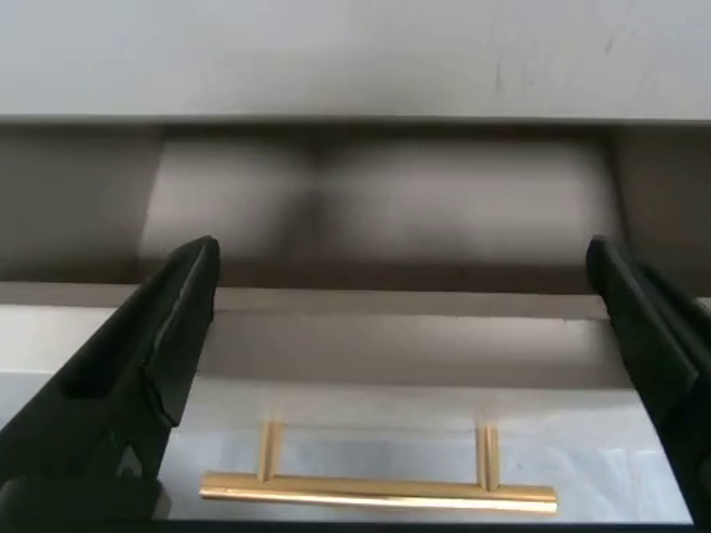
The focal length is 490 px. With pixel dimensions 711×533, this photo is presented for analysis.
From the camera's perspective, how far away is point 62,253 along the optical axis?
22.3 centimetres

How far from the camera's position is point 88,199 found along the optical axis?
0.237 meters

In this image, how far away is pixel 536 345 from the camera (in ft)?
0.365

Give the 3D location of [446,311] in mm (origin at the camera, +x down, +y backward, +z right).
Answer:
(11, -116, 22)

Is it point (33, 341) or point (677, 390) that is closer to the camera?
point (677, 390)

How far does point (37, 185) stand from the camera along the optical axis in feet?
0.675

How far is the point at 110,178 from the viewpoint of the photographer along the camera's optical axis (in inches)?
9.97

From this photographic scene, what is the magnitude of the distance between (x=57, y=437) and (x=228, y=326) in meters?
0.053

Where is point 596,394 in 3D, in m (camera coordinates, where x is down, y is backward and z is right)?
(0.030, -0.113, 0.057)

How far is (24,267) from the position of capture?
202 mm

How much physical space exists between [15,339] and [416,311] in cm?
10.2

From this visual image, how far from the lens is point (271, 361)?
0.116m

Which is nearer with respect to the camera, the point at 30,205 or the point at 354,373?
the point at 354,373

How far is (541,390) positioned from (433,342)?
0.089ft

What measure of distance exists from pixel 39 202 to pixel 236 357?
0.146m

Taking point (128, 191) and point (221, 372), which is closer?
point (221, 372)

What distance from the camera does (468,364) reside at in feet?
0.368
